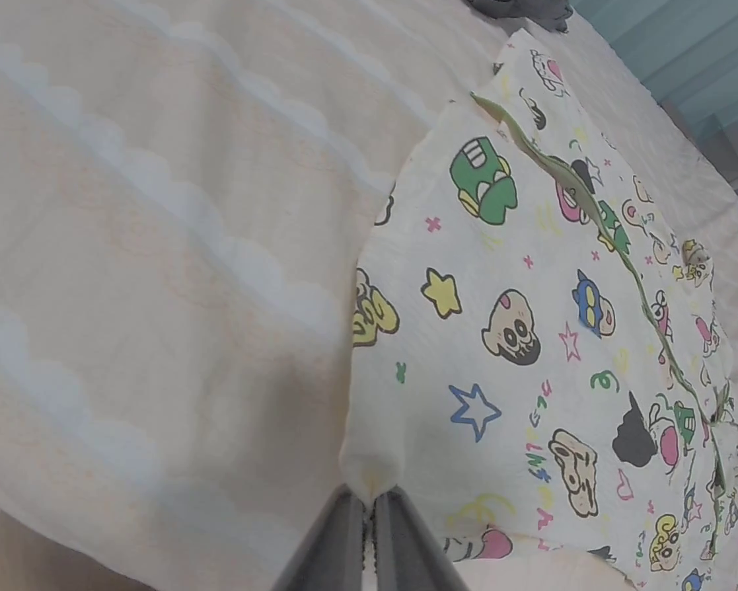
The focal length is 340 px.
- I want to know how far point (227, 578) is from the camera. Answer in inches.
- Roughly 3.5 inches.
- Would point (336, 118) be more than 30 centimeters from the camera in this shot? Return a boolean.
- false
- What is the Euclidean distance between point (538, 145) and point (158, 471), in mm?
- Straight line: 295 millimeters.
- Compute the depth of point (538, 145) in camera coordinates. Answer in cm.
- 23.2 centimeters or so.
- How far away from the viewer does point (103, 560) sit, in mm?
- 74 millimeters.
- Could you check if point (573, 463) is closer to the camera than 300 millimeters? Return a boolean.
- true
